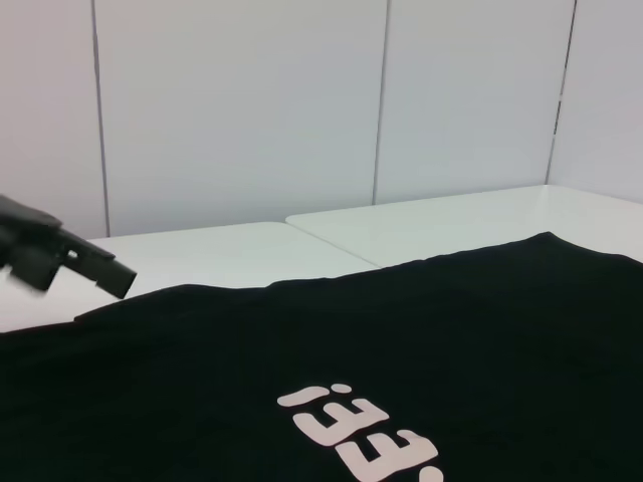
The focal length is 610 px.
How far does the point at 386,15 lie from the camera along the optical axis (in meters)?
0.881

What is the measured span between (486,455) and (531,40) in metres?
0.875

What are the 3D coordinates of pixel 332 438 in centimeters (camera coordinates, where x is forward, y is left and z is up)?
(34.7, -0.2, -11.2)

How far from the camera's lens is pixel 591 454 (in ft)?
1.148

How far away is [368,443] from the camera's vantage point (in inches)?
13.58

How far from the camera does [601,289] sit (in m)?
0.618

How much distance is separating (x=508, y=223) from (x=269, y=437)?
62.1 cm

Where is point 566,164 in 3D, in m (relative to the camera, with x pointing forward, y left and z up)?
(1.141, -0.444, 0.146)

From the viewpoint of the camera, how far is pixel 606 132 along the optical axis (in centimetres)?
107.1

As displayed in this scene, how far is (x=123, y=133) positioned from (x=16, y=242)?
15.70 inches

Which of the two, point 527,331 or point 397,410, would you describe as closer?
point 397,410

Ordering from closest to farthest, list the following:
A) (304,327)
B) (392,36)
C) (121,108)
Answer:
(304,327) → (121,108) → (392,36)

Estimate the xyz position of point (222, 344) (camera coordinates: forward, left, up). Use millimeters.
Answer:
(453, 78, -76)

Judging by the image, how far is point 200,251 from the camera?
688mm

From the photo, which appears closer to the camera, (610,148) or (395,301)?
(395,301)

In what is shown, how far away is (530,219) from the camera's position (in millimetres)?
903

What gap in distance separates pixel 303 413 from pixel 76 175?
0.508 metres

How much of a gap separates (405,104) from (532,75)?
27.6cm

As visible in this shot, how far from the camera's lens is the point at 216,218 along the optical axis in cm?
84.9

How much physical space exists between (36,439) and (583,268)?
56.6cm

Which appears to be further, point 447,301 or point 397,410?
point 447,301

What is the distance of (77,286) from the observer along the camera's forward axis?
56.6cm

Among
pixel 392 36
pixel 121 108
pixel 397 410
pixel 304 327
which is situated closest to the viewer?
pixel 397 410
